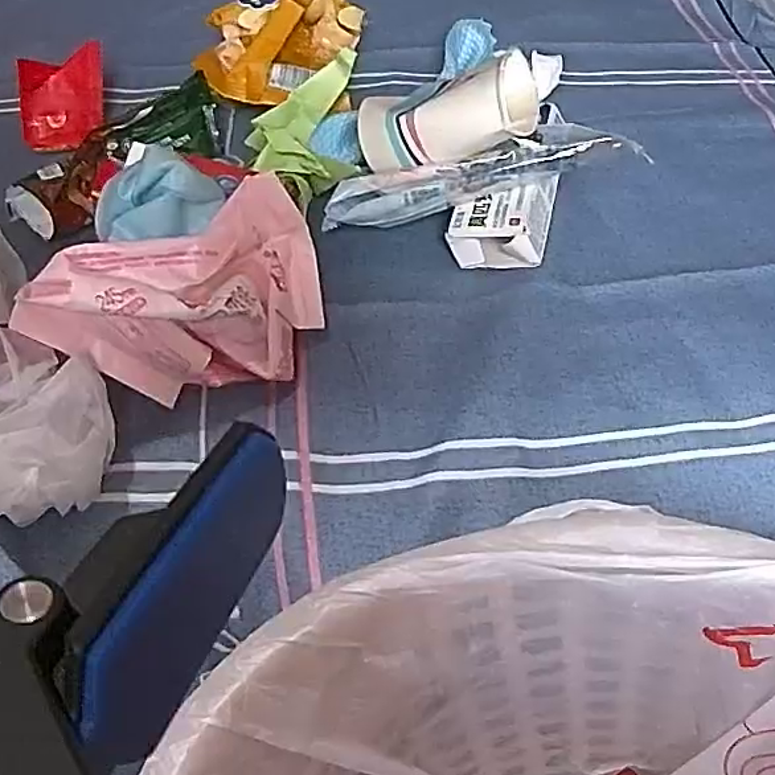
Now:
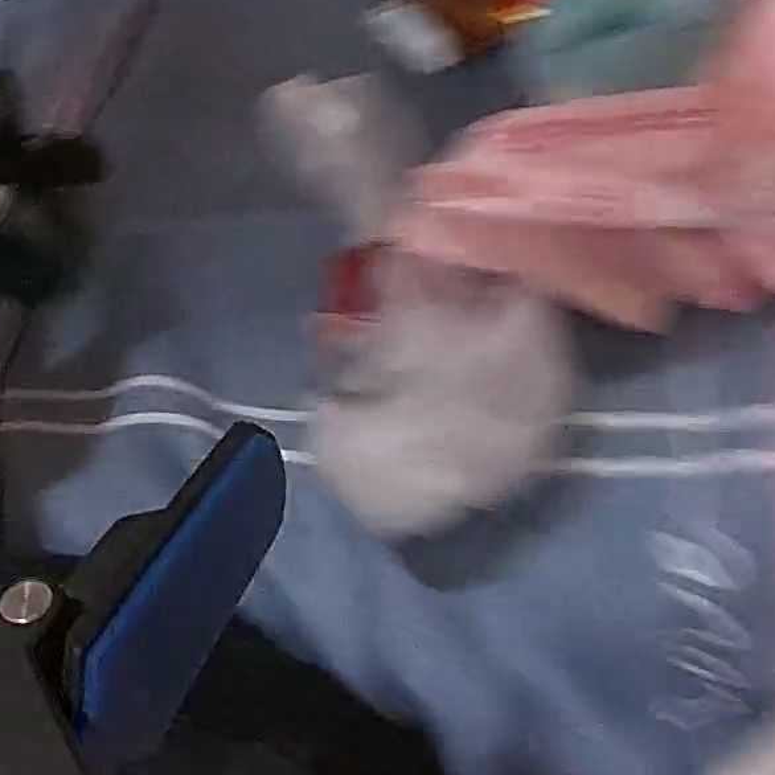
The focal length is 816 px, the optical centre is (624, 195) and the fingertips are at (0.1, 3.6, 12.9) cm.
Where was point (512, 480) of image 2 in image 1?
[75, 491]
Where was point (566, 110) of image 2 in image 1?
[112, 246]
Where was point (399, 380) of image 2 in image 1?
[3, 406]
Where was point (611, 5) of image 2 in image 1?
[146, 183]
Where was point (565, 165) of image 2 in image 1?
[106, 277]
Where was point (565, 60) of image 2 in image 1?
[118, 218]
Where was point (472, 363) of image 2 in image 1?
[47, 399]
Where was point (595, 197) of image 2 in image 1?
[123, 297]
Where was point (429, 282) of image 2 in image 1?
[23, 348]
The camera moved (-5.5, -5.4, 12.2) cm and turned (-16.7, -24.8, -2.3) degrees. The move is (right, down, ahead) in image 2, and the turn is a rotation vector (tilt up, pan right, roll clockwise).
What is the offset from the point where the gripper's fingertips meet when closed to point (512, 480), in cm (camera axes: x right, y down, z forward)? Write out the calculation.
In image 1: (75, 491)
Lens distortion: too large to triangulate
Estimated depth ≈ 19.6 cm
Right of the camera ≈ -2.8 cm
Down from the camera ≈ 7.2 cm
From the fingertips = (right, down, depth) − fingertips = (-2.8, 7.2, 19.6) − (0.1, 3.6, 12.9) = (-2.9, 3.6, 6.7) cm
If I closed now, would that point be between the fingertips? no
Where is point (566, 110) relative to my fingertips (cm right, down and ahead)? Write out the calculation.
In image 1: (112, 246)
Lens distortion: too large to triangulate
Estimated depth ≈ 20.8 cm
Right of the camera = (x − centre x) × depth ÷ focal length = (566 − 624) × 20.8 ÷ 816 = -1.5 cm
Down from the camera = (y − centre y) × depth ÷ focal length = (110 − 195) × 20.8 ÷ 816 = -2.2 cm
From the fingertips = (right, down, depth) − fingertips = (-1.5, -2.2, 20.8) − (0.1, 3.6, 12.9) = (-1.6, -5.8, 7.9) cm
If I closed now, would that point be between the fingertips? no
